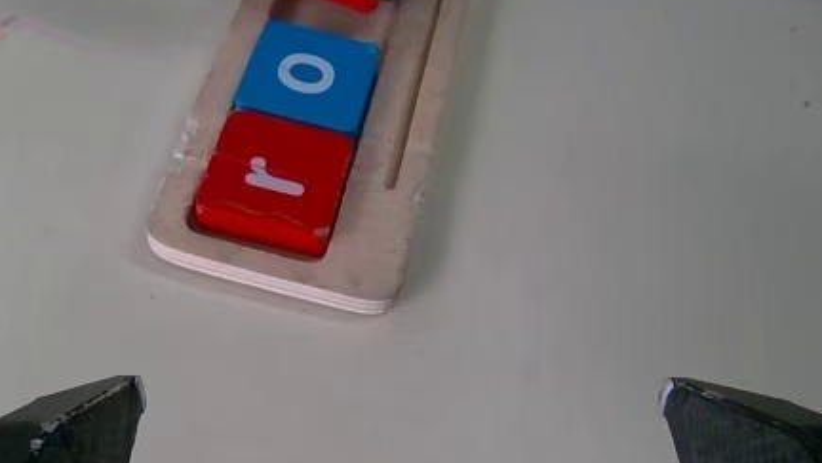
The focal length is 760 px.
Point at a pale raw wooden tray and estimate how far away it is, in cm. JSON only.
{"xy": [360, 273], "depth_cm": 17.3}
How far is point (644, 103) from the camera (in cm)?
21.3
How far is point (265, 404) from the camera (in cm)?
16.4
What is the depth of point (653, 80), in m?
0.217
